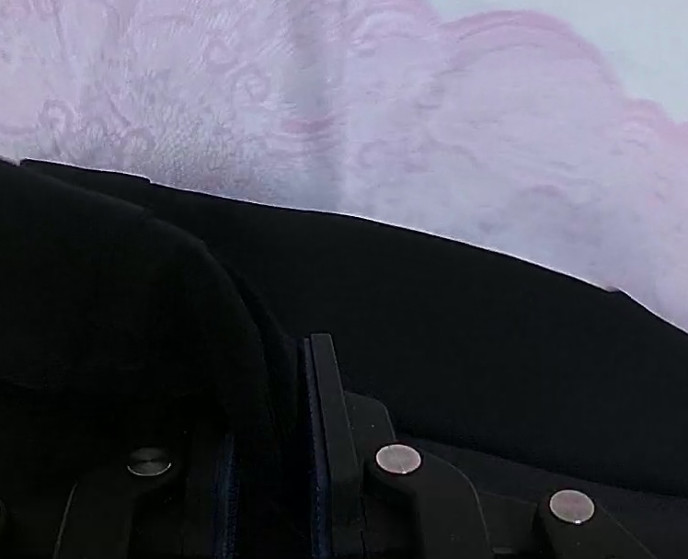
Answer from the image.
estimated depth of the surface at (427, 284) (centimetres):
14.4
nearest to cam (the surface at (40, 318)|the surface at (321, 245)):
surface at (40, 318)
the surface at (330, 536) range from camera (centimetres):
6.9
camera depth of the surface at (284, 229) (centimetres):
13.8
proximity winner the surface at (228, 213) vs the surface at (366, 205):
surface at (228, 213)
